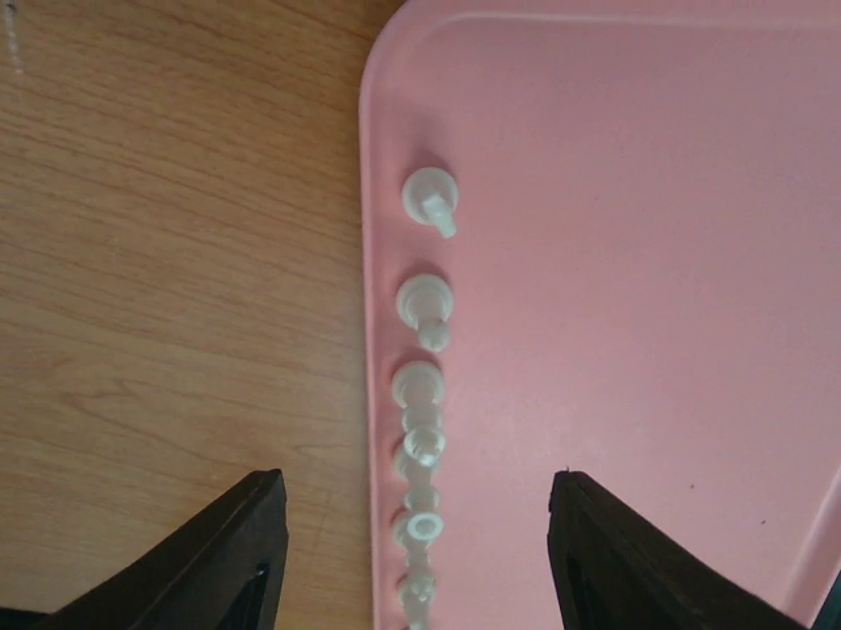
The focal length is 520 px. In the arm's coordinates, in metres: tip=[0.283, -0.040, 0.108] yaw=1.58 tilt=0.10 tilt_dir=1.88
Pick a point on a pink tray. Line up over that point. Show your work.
Pink tray: pixel (640, 263)
Spot straight below the gripper: (393, 313)
Offset right in the picture ≈ 0.088 m
Offset up in the picture ≈ 0.015 m
Picture right, in the arm's axes = (cos(yaw), sin(yaw)) = (cos(1.58), sin(1.58)) = (-0.009, 1.000)
Picture up, in the arm's axes = (-sin(yaw), cos(yaw)) = (-1.000, -0.009)
Move = offset right × picture right + offset up × picture up = 0.088 × (-0.009, 1.000) + 0.015 × (-1.000, -0.009) = (-0.016, 0.088) m
New position = tip + move = (0.283, -0.040) + (-0.016, 0.088) = (0.267, 0.048) m
Distance to move = √((-0.016)² + 0.088²) = 0.089 m
Already lined up (within 0.02 m)? 0.089 ≥ 0.02, so no
